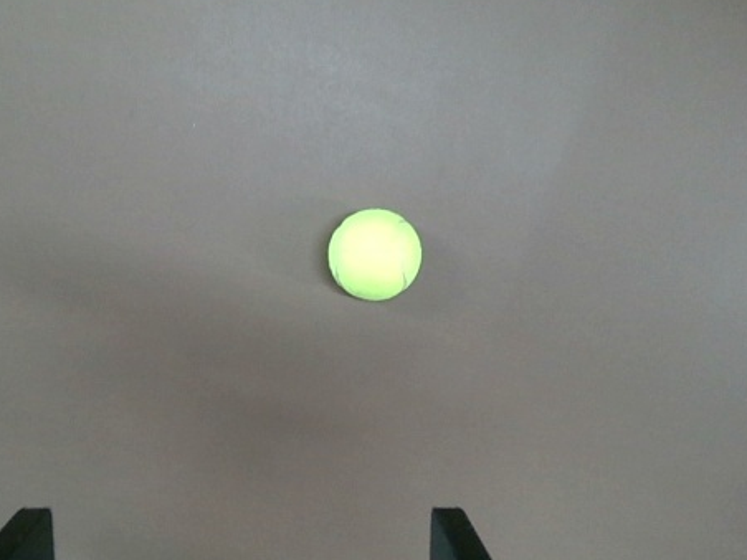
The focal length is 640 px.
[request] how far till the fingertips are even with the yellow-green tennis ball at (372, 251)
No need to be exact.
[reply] About 28 cm
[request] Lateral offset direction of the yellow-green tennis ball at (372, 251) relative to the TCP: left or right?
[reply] Right
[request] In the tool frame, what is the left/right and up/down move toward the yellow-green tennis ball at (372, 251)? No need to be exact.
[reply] 7 cm right / 5 cm up
